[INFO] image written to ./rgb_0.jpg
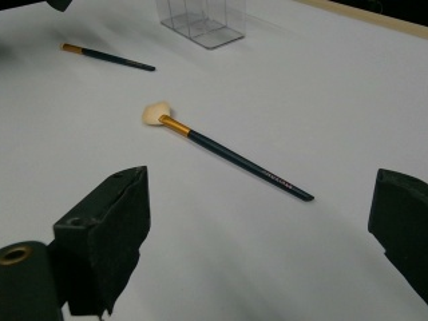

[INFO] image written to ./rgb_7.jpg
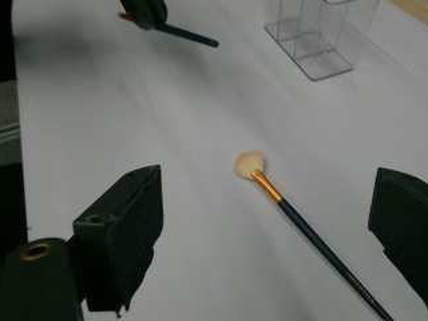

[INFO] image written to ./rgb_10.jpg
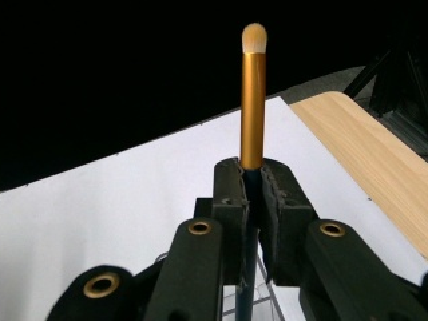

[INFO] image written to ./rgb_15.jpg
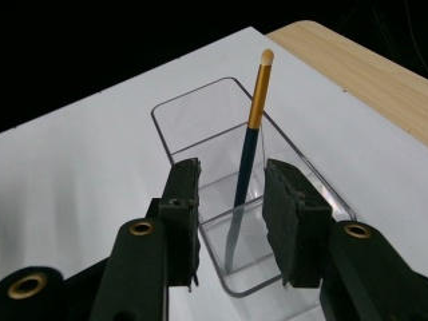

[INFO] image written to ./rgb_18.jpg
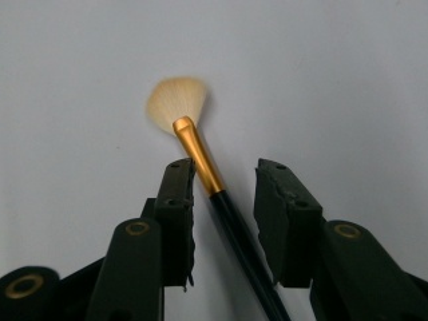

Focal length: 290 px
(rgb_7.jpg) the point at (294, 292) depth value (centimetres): 19.4
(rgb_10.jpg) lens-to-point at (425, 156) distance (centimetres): 115.0
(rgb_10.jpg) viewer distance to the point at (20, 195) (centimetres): 38.8
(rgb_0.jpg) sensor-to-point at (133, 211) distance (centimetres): 8.3
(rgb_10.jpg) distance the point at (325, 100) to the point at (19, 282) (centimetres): 45.4
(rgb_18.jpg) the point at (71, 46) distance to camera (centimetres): 14.3
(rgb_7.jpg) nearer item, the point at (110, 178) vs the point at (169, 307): point at (169, 307)
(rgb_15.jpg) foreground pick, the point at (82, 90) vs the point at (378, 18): point at (82, 90)
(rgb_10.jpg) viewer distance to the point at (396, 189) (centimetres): 32.1
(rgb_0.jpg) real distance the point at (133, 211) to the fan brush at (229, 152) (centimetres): 14.2
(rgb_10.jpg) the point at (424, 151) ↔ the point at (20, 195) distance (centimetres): 137.0
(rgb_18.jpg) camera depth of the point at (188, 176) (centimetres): 8.7
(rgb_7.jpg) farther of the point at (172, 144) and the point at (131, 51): point at (131, 51)
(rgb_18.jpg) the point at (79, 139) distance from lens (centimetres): 13.0
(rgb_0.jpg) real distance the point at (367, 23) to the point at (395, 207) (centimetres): 38.4
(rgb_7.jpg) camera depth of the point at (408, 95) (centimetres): 29.2
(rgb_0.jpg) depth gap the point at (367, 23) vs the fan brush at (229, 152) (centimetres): 15.6
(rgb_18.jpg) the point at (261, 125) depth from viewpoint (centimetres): 13.0
